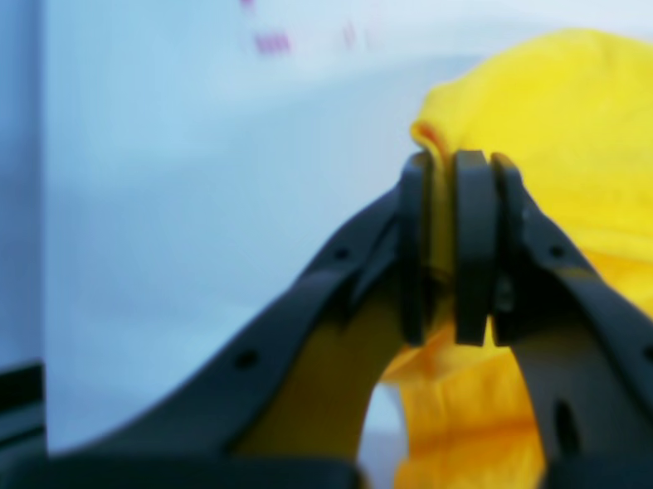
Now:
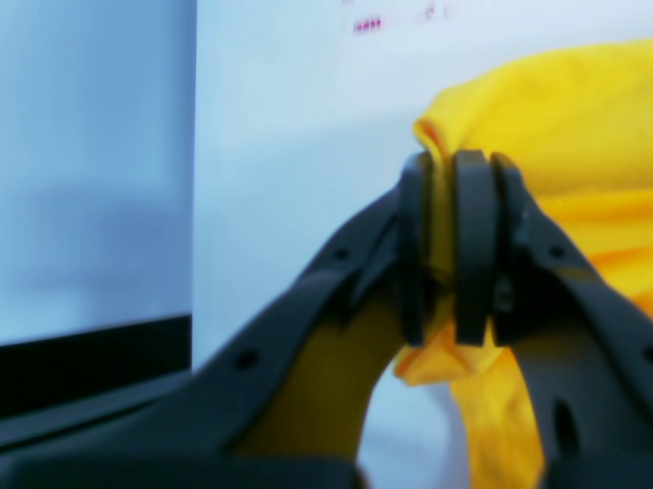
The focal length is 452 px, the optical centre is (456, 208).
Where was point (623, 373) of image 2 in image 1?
on the gripper
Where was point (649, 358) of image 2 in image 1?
on the gripper
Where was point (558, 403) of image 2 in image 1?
on the gripper
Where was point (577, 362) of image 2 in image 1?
on the gripper
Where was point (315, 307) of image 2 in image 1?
on the gripper
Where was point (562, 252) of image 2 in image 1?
on the gripper
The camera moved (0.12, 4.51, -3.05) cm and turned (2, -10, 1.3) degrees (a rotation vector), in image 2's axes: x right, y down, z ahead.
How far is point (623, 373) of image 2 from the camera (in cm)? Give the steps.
In image 1: it moves with the camera, so can't triangulate
Depth by eye ~ 6.0 cm
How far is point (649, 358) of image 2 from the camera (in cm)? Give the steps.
In image 1: it moves with the camera, so can't triangulate
Depth by eye ~ 6.3 cm
